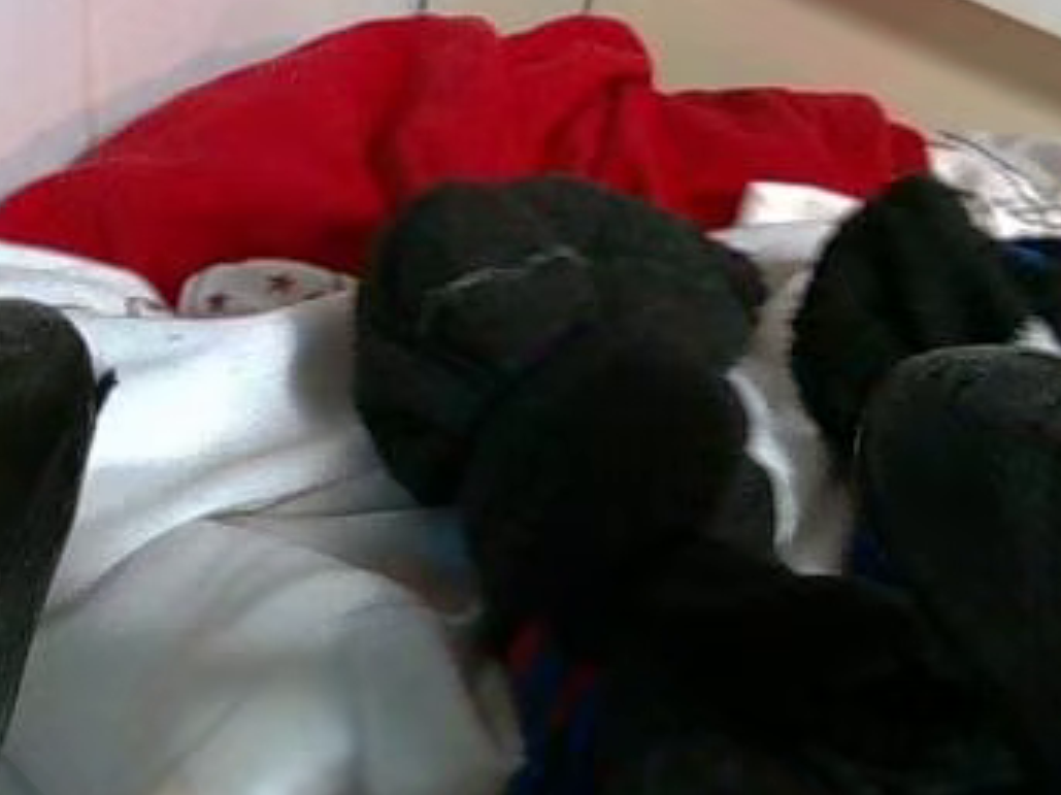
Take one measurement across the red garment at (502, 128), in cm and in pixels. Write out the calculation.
Physical size ~ 19.3 cm
Edges: (21, 193), (787, 91)
Apparent size = sqrt((787 - 21)**2 + (193 - 91)**2) = 773 px
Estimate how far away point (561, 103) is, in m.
0.291
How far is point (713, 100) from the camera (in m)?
0.322
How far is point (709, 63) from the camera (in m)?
0.411
